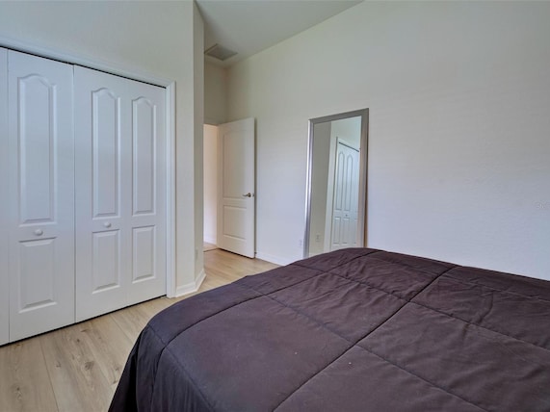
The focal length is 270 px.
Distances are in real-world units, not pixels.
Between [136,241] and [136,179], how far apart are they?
536 millimetres

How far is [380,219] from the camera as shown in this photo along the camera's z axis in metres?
2.69

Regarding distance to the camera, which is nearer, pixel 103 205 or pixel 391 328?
pixel 391 328

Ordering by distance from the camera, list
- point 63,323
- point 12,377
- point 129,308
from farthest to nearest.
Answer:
1. point 129,308
2. point 63,323
3. point 12,377

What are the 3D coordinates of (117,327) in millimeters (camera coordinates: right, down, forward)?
(-1202, 923, 1960)

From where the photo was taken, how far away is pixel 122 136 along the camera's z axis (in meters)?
2.12

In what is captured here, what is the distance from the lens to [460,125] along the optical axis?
7.37 feet

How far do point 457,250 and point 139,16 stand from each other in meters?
3.27

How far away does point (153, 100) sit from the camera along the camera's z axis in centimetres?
229

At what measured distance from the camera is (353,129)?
2.88m

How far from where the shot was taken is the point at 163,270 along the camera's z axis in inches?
96.9

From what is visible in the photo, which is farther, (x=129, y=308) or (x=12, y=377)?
(x=129, y=308)

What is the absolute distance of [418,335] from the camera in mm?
788

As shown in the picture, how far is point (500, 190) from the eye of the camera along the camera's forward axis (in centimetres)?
209

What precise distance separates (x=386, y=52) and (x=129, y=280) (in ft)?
10.4

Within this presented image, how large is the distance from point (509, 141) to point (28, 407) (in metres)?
3.37

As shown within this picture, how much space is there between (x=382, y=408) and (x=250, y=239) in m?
3.42

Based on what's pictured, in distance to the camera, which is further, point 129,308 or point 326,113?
point 326,113

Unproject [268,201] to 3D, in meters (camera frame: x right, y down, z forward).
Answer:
(-0.11, -0.06, 3.74)

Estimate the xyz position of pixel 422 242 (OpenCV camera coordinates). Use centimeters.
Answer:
(130, 32, 245)

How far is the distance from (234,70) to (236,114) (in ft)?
2.16

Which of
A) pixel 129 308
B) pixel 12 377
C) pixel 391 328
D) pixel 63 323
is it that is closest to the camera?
pixel 391 328

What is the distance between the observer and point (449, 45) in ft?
7.50
